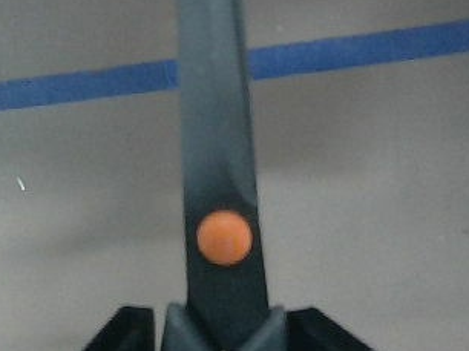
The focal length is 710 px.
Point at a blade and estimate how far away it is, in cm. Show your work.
Pixel: (226, 296)
Opposite edges: (180, 75), (246, 69)
Apparent span = sqrt((246 - 180)^2 + (75 - 69)^2) = 66 px
Real span: about 1.3 cm
Depth = focal length * real span / apparent span = 710 * 1.3 / 66 = 14.0 cm
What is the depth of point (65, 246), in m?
0.257
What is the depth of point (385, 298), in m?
0.248
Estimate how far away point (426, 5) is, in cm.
22.3
